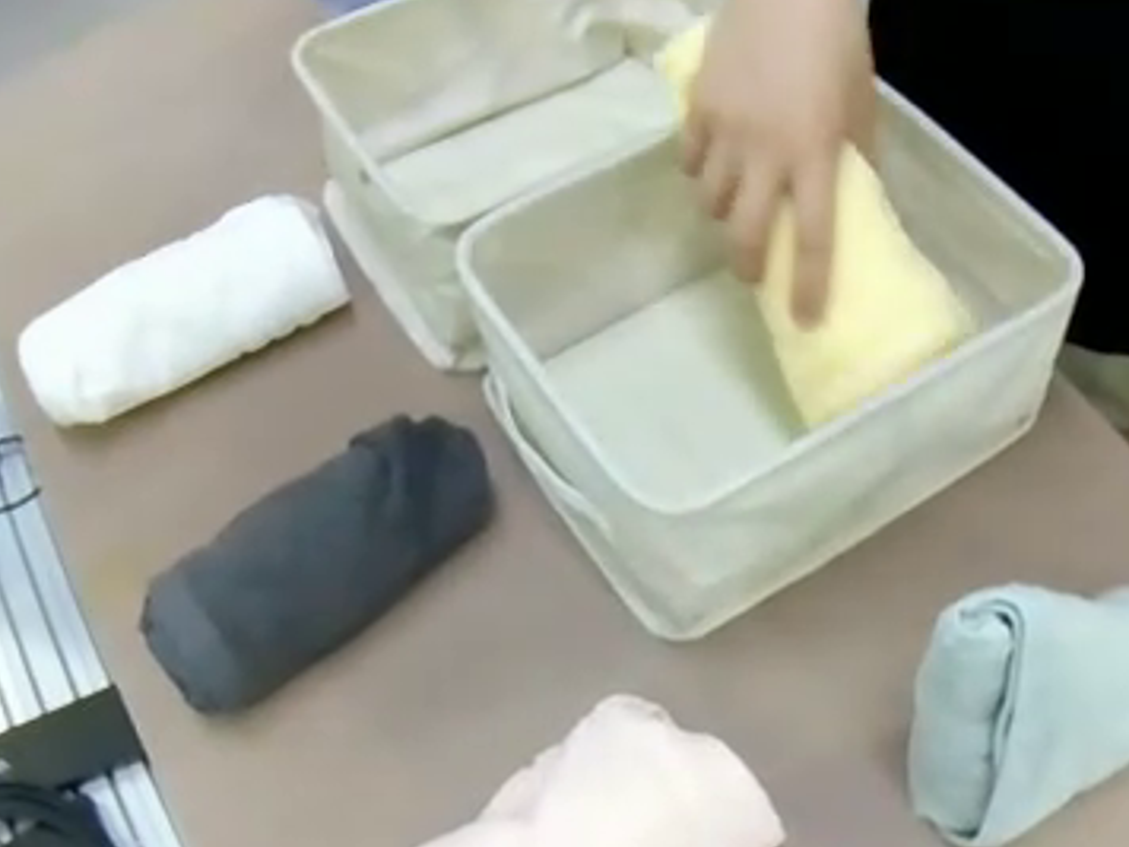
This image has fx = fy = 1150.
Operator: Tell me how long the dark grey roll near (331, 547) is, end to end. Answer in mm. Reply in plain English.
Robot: The span of the dark grey roll near (331, 547) along its longest direction is 209 millimeters.
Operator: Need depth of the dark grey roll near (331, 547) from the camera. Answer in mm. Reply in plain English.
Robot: The dark grey roll near (331, 547) has a depth from the camera of 584 millimeters.
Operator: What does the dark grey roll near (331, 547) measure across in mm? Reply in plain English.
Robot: The breadth of the dark grey roll near (331, 547) is about 85 millimeters.
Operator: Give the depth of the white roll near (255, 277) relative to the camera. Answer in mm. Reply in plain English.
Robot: Relative to the camera, the white roll near (255, 277) sits at a depth of 671 millimeters.
